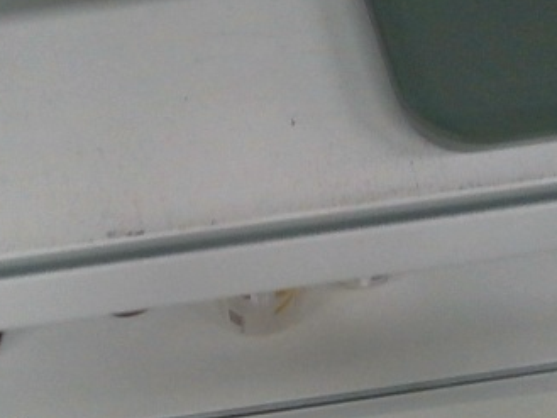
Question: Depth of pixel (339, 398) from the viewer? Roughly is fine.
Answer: about 0.52 m

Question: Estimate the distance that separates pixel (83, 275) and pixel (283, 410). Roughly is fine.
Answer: about 0.30 m

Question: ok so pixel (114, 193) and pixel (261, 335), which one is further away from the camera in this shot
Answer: pixel (261, 335)

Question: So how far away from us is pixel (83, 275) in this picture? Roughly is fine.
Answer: about 0.26 m

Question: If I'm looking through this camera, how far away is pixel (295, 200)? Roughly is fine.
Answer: about 0.27 m

